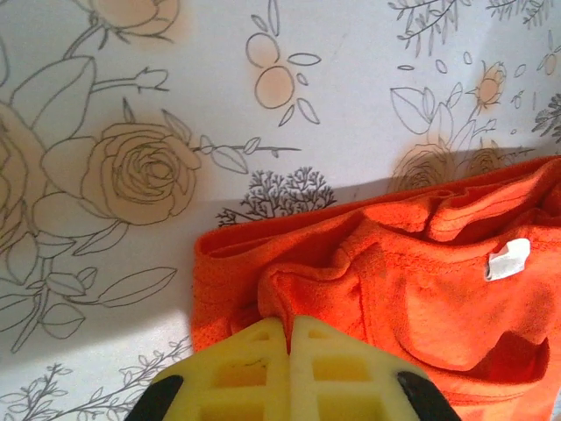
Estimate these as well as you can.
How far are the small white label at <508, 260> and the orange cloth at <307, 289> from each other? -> 3.9 inches
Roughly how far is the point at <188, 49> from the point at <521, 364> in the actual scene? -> 8.0 inches
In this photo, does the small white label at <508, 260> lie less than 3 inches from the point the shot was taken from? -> Nope
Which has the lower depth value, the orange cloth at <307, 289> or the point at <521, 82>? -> The orange cloth at <307, 289>
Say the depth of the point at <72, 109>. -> 2.9 inches
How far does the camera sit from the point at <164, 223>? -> 3.6 inches
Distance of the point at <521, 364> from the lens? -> 6.6 inches
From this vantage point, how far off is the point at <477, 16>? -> 5.1 inches
